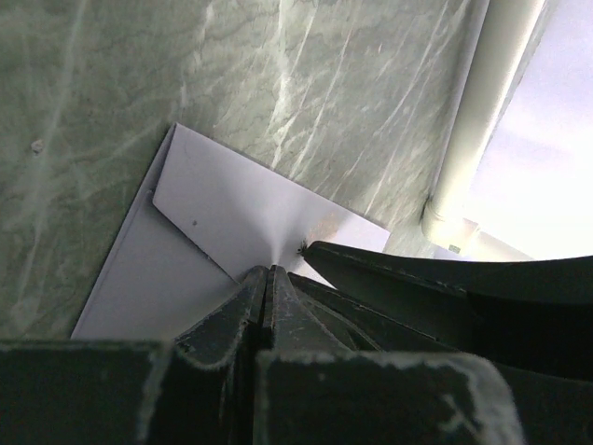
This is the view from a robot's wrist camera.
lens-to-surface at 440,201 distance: 34.8 centimeters
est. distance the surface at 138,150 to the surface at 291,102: 5.2 centimeters
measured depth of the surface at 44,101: 6.1 centimeters
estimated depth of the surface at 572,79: 52.8 centimeters
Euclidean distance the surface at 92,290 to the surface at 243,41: 6.5 centimeters
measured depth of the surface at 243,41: 9.0 centimeters
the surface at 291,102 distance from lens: 11.7 centimeters
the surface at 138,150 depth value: 8.0 centimeters
